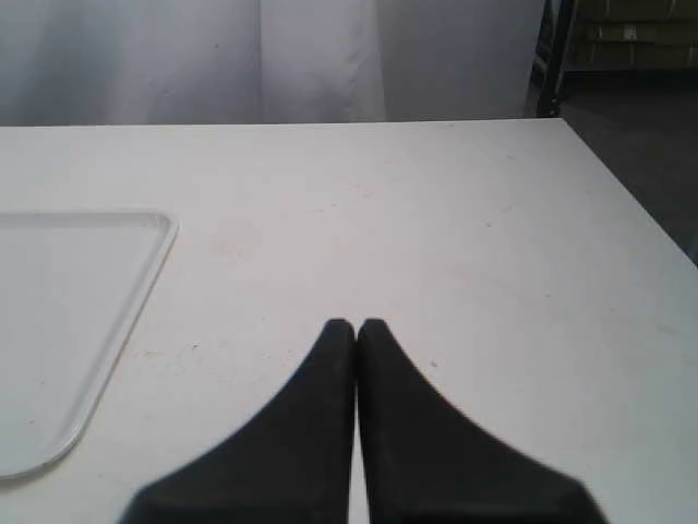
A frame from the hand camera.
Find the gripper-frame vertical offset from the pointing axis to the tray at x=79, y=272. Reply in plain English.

Go 102 mm down.

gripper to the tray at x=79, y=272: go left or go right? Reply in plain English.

Easy: left.

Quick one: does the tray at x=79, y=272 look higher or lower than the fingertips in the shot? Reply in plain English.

In the shot, the tray at x=79, y=272 appears higher than the fingertips.

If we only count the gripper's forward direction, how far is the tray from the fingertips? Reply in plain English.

About 296 mm along the axis.

